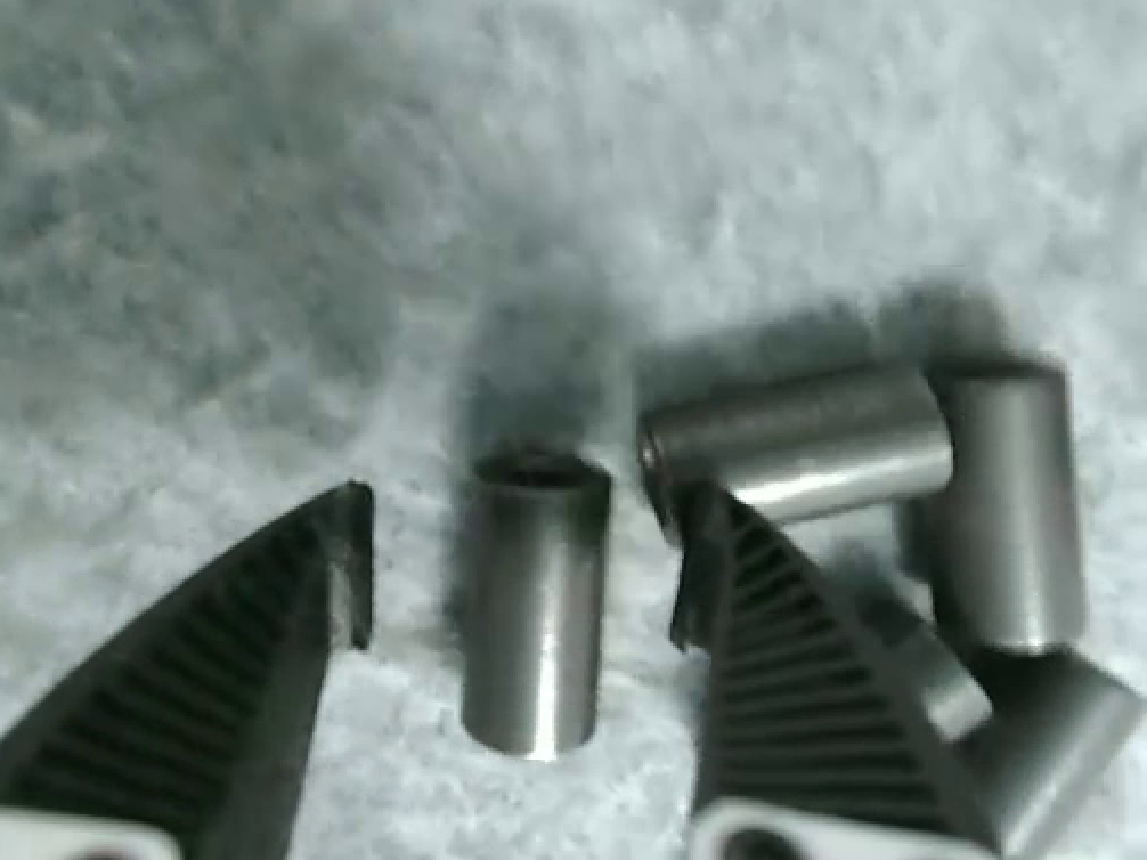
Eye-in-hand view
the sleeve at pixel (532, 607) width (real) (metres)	0.015
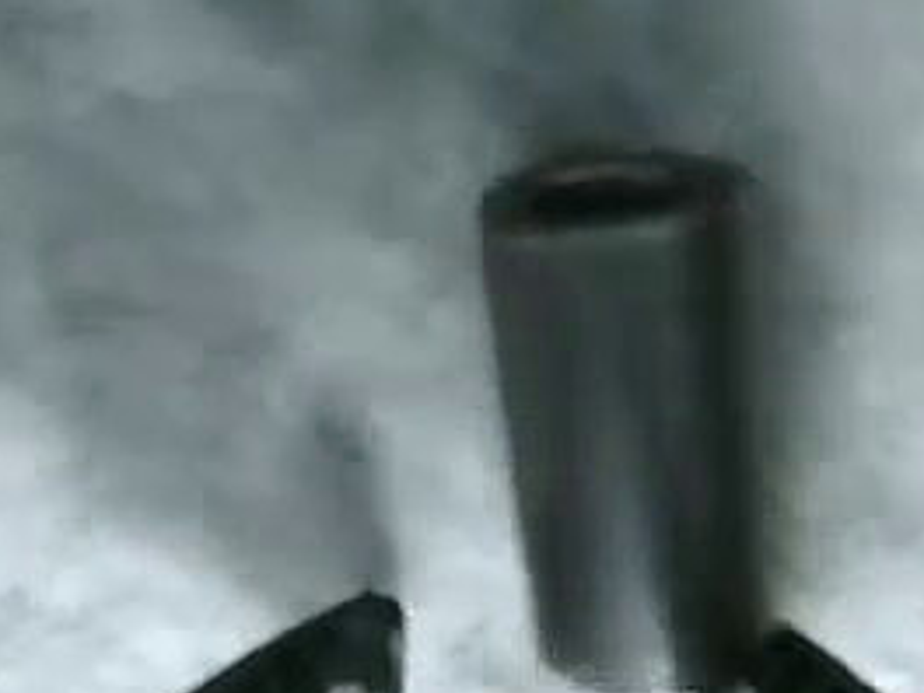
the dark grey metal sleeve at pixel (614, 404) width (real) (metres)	0.016
